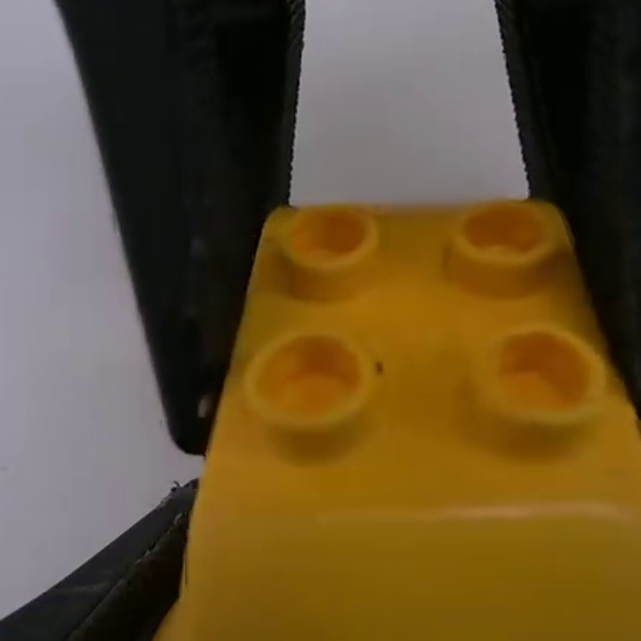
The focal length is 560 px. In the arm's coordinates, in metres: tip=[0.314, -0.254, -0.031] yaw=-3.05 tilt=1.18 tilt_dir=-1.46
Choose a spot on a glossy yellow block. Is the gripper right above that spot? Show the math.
Glossy yellow block: pixel (413, 390)
Spot straight below the gripper: (383, 513)
Error right in the picture ≈ 0.005 m
Error up in the picture ≈ -0.010 m (measured parallel to the ground, though from here the point appears above the landing spot)
Picture right, in the arm's axes = (cos(yaw), sin(yaw)) = (cos(-3.05), sin(-3.05)) = (-0.996, -0.091)
Picture up, in the arm's axes = (-sin(yaw), cos(yaw)) = (0.091, -0.996)
Move = error right * picture right + error up * picture up = 0.005 * (-0.996, -0.091) + (-0.010) * (0.091, -0.996) = (-0.006, 0.010) m
Target = tip + move = (0.314, -0.254) + (-0.006, 0.010) = (0.308, -0.244) m
Distance to move = sqrt((-0.006)^2 + 0.010^2) = 0.012 m
Lined up (within 0.02 m)? 0.012 < 0.02, so yes
